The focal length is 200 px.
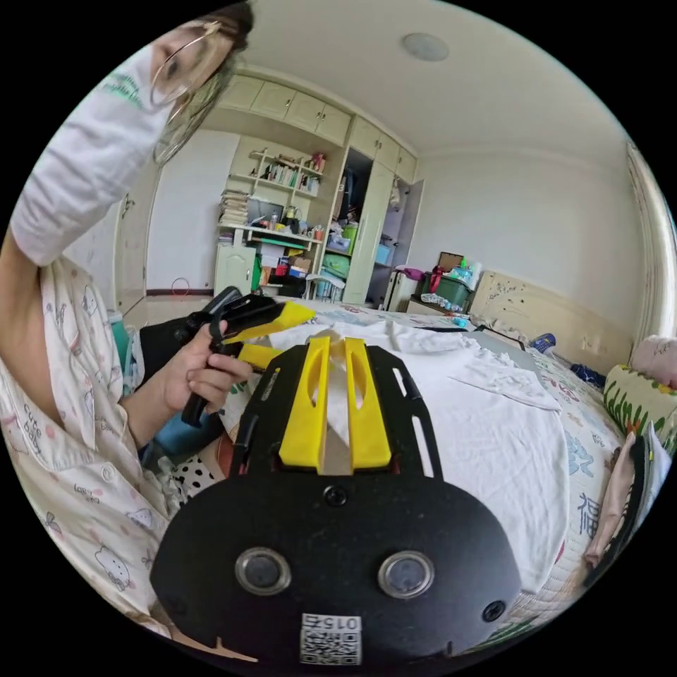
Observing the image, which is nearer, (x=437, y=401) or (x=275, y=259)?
(x=437, y=401)

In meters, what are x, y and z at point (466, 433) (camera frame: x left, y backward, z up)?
(-0.184, -0.232, -0.130)

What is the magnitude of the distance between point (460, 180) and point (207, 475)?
444.6 centimetres

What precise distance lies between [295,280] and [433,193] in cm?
302.5

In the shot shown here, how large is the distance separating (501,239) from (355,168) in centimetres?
274.0

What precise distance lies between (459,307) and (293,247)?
2.534 meters

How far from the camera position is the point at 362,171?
9.170ft

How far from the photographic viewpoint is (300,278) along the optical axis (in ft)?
9.457

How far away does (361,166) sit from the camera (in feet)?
8.838

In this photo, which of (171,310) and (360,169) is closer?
(171,310)

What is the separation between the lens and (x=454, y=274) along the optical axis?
2.422m

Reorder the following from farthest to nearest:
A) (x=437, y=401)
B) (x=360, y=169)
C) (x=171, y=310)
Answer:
(x=360, y=169), (x=171, y=310), (x=437, y=401)

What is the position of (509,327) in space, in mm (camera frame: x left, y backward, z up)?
(-2127, -1919, 182)

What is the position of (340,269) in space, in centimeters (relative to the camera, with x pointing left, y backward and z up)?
(-4.5, -324.9, 123.6)

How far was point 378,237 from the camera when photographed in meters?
3.306

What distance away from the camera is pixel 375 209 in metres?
3.003

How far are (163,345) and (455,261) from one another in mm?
3608

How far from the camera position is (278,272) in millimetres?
3053

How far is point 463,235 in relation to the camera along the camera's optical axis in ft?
8.455

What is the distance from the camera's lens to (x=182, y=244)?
2.348 meters

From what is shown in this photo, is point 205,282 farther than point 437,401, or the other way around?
point 205,282

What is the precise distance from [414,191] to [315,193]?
1.938 m

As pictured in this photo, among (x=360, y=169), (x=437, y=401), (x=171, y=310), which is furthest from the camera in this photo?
(x=360, y=169)
